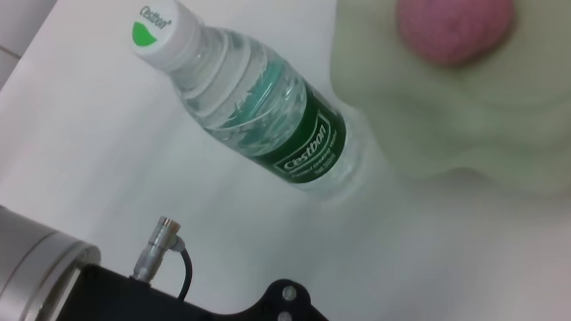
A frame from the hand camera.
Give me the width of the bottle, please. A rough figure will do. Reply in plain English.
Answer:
Somewhere near 2 in.
